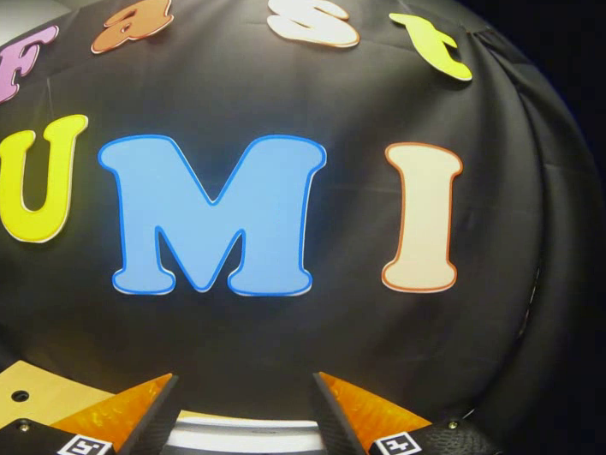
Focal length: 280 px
From the viewpoint of this photo, point (253, 110) is 39.8 centimeters away.
The distance between the lens and point (77, 372) is 38.3 centimeters.
The camera is separated from point (307, 109) by 40.9 centimeters.
